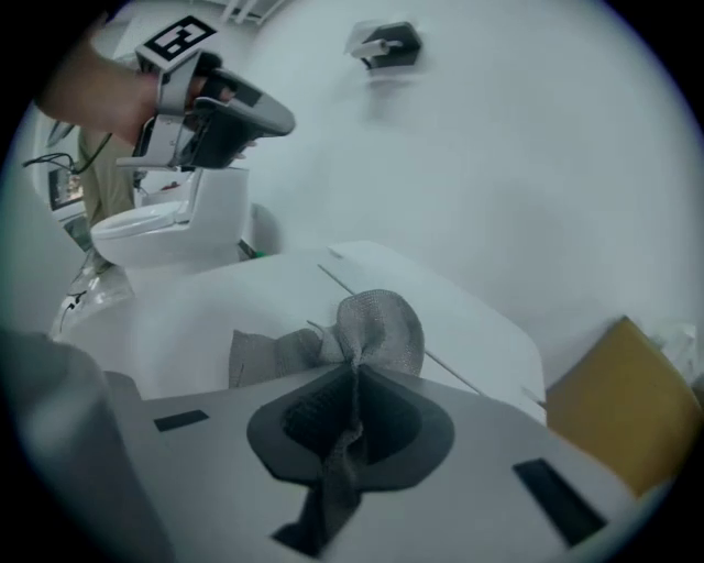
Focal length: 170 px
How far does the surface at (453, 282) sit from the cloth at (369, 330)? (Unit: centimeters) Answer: 35 cm
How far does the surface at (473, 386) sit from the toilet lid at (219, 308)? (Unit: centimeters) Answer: 25 cm
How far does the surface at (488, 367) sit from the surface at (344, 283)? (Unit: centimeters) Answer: 20 cm
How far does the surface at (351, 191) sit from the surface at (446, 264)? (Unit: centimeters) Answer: 35 cm
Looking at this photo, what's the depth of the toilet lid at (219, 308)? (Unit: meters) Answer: 0.13 m
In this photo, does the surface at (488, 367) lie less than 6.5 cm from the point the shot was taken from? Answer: no
